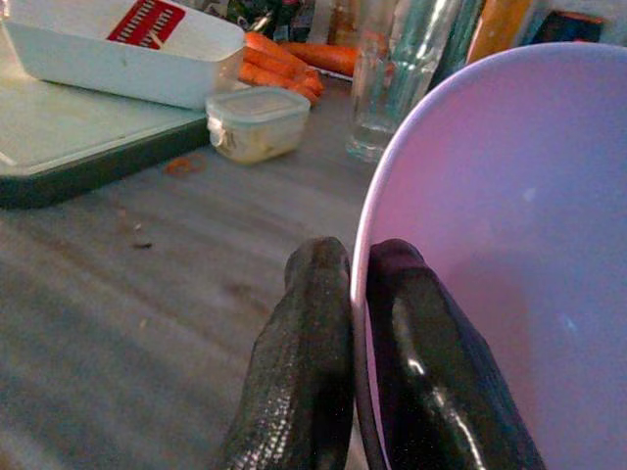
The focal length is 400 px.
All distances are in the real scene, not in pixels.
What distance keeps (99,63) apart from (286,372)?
39.0 cm

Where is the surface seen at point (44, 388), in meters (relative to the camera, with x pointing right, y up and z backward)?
(-0.117, -0.068, -0.172)

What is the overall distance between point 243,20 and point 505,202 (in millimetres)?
612

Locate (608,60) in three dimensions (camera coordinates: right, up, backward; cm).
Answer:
(7.3, 4.2, -9.7)

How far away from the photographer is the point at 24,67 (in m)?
0.371

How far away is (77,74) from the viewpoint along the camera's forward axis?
36.5 cm

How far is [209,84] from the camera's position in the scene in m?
0.352

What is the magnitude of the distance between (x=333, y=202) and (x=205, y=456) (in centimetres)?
20.9

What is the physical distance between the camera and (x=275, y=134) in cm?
33.9

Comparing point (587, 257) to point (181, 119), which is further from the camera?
point (181, 119)

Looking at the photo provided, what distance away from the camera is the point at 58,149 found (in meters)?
0.289

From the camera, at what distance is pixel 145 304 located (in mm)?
215

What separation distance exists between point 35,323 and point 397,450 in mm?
202

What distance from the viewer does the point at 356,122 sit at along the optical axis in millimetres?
380

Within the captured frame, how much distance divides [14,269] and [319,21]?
0.596 m

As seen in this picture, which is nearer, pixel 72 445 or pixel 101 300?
pixel 72 445

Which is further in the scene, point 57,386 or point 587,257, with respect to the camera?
point 57,386

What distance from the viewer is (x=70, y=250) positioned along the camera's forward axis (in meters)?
0.240

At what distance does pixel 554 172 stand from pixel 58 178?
0.286 metres

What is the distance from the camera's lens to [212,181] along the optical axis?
0.323 m

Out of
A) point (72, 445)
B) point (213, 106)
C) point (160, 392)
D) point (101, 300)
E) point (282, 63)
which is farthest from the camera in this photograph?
point (282, 63)

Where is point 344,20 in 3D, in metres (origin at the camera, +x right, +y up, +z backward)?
(0.050, 0.330, -0.615)

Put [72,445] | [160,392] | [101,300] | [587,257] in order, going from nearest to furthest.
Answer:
[587,257] → [72,445] → [160,392] → [101,300]
